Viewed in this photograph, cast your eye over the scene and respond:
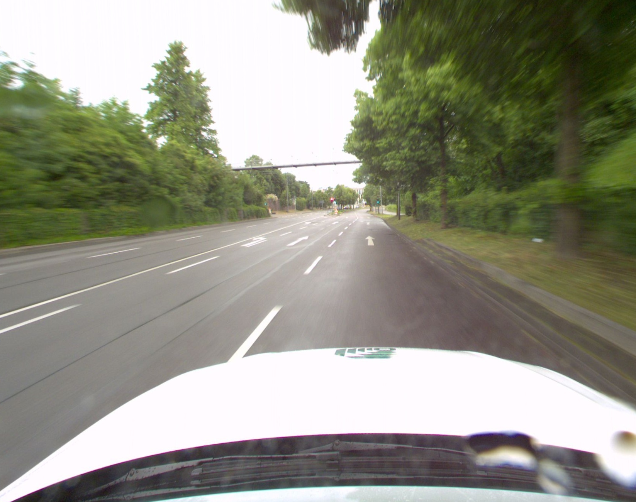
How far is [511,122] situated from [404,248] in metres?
10.4

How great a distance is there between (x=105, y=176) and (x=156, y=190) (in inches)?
198

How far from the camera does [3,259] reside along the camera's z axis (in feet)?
44.2

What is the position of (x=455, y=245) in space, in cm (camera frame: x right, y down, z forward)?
(417, -14, 1087)

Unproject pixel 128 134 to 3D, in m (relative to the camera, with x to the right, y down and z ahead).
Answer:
(-12.50, -7.81, 25.96)

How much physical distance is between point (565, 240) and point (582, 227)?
36 cm

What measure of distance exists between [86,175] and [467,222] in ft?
58.7

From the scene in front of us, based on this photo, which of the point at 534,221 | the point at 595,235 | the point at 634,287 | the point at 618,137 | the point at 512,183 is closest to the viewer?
the point at 634,287

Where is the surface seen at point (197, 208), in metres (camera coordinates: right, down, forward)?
(-9.45, -3.49, 31.34)

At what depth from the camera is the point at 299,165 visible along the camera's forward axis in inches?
1780

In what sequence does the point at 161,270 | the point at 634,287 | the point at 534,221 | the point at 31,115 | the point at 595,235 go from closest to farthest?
the point at 634,287 → the point at 595,235 → the point at 534,221 → the point at 161,270 → the point at 31,115

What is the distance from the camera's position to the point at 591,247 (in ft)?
21.7

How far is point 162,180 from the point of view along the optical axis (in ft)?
84.6

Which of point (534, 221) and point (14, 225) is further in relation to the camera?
point (14, 225)

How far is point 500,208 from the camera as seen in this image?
1067cm

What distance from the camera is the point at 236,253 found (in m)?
13.5

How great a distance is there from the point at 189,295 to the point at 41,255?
10.5m

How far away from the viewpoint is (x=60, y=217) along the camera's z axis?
1730cm

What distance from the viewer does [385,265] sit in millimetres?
9783

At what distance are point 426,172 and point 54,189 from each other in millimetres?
19096

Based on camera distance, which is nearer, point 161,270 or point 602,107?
point 161,270

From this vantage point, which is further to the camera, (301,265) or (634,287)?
(301,265)

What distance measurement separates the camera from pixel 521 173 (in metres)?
22.5
